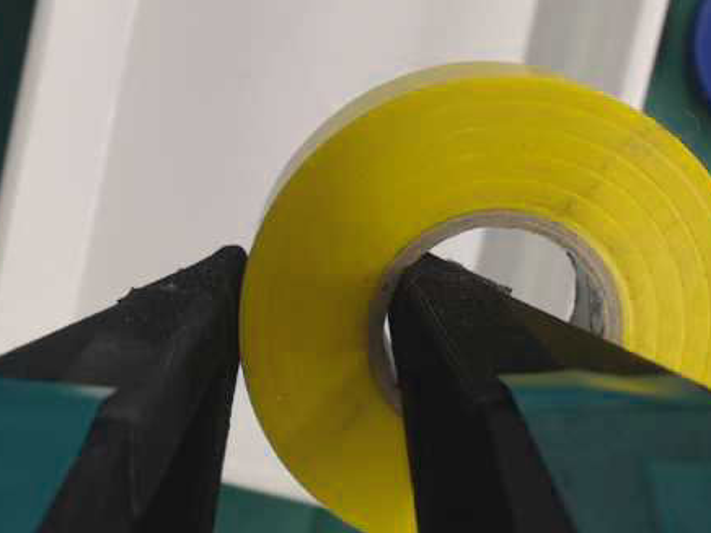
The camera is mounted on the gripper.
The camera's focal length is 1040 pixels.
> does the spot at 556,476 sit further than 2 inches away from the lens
Yes
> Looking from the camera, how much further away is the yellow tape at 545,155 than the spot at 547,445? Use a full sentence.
From the camera, the yellow tape at 545,155 is more distant than the spot at 547,445 by 1.7 inches.
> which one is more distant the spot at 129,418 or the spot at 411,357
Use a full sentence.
When the spot at 129,418 and the spot at 411,357 are compared by camera distance, the farther is the spot at 411,357.
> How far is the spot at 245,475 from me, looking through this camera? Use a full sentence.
The camera sees the spot at 245,475 at a depth of 15.5 inches.
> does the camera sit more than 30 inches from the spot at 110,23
No
